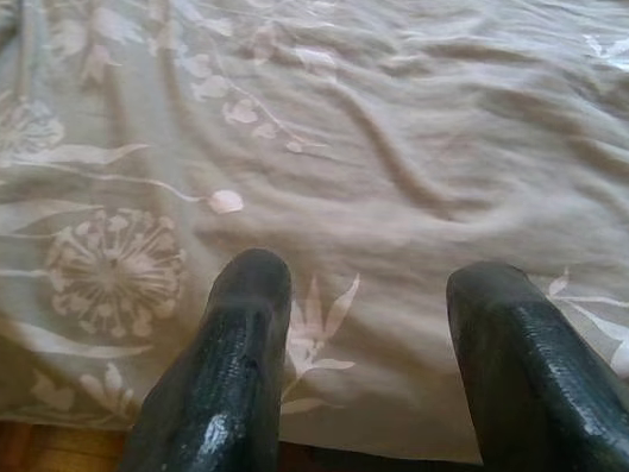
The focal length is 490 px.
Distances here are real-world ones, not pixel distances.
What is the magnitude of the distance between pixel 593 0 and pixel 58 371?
50.6cm

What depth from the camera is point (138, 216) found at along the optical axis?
0.989ft

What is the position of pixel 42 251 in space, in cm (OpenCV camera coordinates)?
(-16.2, 1.0, 29.2)

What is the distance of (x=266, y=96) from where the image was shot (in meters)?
0.348

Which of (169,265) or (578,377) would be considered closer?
(578,377)

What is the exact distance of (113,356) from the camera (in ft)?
0.964

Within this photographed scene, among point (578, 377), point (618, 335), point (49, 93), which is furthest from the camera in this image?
point (49, 93)

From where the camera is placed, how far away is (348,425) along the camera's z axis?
0.980 feet

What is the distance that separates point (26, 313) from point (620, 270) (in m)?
0.371

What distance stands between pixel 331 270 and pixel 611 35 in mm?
317

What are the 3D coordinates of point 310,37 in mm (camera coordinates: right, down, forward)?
(-3, -151, 375)

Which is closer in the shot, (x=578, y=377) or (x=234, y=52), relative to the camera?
(x=578, y=377)

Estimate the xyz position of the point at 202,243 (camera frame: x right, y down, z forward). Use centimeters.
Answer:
(-6.9, 0.5, 29.9)

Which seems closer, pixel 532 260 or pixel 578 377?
pixel 578 377

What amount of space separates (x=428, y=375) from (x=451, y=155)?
5.97 inches

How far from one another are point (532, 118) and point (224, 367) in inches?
13.81

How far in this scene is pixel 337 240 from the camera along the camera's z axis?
0.998ft

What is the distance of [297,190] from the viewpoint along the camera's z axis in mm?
317

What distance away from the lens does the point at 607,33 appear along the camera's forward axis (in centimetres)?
39.4

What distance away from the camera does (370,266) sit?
0.299 m

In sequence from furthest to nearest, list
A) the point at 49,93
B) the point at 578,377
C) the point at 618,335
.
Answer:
the point at 49,93 > the point at 618,335 > the point at 578,377

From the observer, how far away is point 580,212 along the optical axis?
12.73 inches

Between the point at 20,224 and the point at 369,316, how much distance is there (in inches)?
8.50
